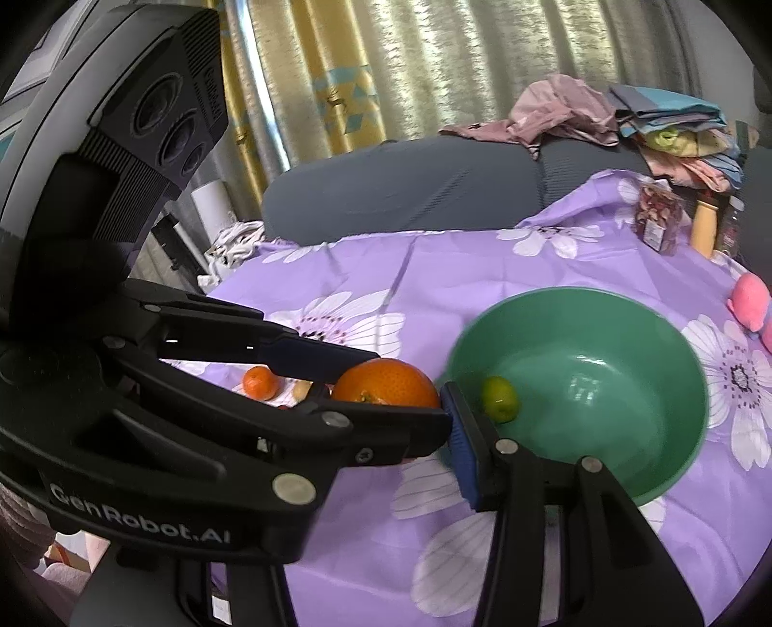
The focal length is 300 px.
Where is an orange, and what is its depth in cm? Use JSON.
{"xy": [381, 382], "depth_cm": 10.2}
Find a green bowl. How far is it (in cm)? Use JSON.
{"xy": [609, 384], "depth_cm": 21.1}
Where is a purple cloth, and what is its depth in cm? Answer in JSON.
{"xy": [398, 549], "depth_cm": 14.3}
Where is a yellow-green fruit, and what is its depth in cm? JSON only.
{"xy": [500, 397], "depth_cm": 22.1}
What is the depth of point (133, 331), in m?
0.070
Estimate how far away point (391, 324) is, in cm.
33.7
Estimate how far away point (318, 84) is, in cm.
85.7
